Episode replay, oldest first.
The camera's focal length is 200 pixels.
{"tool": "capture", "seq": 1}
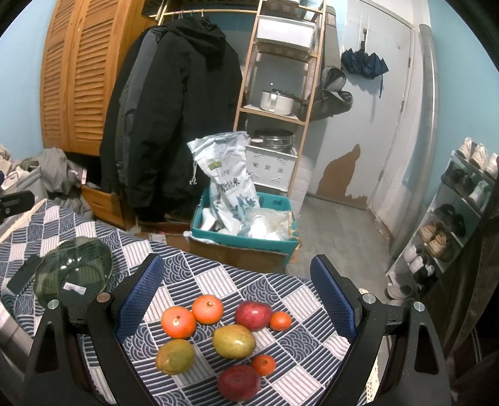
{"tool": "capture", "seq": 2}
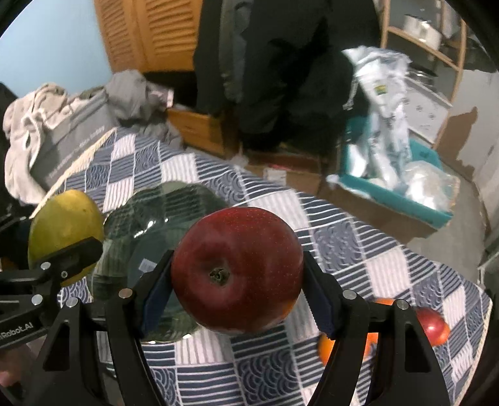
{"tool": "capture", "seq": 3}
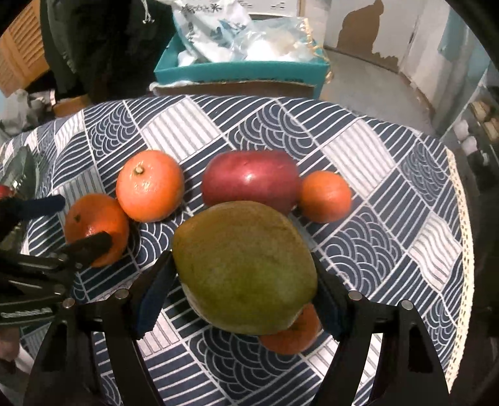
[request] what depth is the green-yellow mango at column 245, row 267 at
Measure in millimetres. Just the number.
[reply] 77
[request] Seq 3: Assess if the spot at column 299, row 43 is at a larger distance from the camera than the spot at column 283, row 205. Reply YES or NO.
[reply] YES
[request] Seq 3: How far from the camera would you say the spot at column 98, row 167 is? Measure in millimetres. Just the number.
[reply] 189
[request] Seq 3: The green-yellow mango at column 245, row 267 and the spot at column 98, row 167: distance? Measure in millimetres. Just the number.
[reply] 223
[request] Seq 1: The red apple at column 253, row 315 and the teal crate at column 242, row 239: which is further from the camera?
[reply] teal crate
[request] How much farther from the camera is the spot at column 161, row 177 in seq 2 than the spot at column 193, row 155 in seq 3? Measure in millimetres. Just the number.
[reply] 167
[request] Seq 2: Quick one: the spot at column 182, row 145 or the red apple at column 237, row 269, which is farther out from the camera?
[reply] spot at column 182, row 145
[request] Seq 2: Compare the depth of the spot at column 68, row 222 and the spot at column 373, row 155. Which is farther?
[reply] spot at column 373, row 155
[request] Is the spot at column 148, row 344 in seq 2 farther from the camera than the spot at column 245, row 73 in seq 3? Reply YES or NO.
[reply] NO
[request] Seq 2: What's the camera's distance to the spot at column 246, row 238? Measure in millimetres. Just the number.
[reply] 83
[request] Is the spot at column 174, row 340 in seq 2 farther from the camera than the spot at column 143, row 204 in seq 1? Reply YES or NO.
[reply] NO
